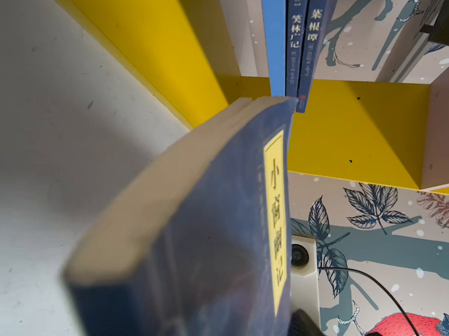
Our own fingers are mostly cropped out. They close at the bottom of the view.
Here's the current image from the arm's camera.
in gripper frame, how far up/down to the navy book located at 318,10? up: 10.3 cm
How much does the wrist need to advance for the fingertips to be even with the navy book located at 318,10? 9.2 cm
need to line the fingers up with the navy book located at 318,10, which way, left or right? right
